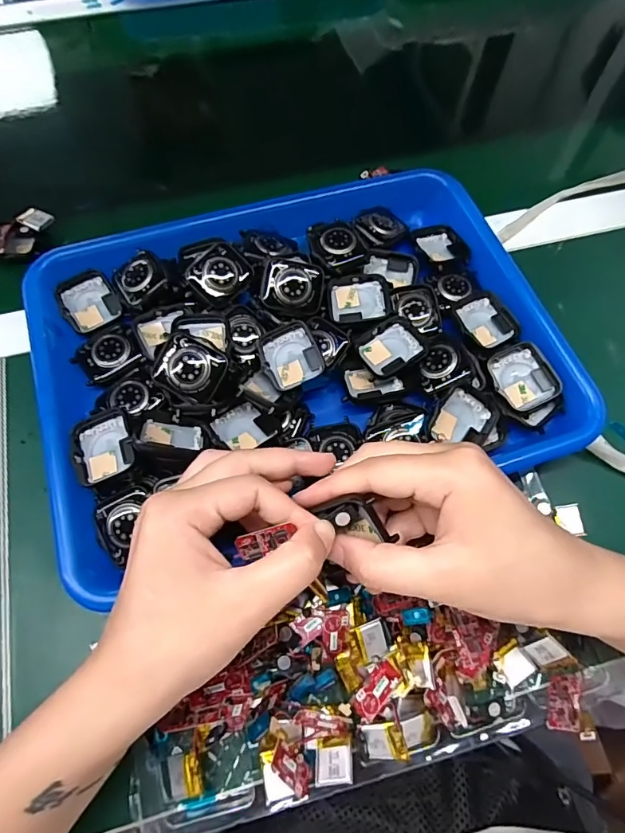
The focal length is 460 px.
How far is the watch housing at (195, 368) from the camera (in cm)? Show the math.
Edge pixels: (159, 351), (221, 384)
Physical size ≈ 4.1 cm
Apparent size = √((221 - 159)² + (384 - 351)²) = 70 px
Depth = focal length × physical size / apparent size = 460 × 4.1 / 70 = 26.9 cm
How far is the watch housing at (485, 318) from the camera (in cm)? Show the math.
Edge pixels: (470, 298), (500, 347)
Physical size ≈ 3.9 cm
Apparent size = √((500 - 470)² + (347 - 298)²) = 57 px
Depth = focal length × physical size / apparent size = 460 × 3.9 / 57 = 31.5 cm
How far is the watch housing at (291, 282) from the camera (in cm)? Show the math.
Edge pixels: (260, 287), (324, 287)
Physical size ≈ 4.3 cm
Apparent size = 324 - 260 = 64 px
Depth = focal length × physical size / apparent size = 460 × 4.3 / 64 = 30.9 cm
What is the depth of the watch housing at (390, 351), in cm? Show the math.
Edge pixels: (364, 366), (418, 332)
Physical size ≈ 4.2 cm
Apparent size = √((418 - 364)² + (366 - 332)²) = 64 px
Depth = focal length × physical size / apparent size = 460 × 4.2 / 64 = 30.2 cm
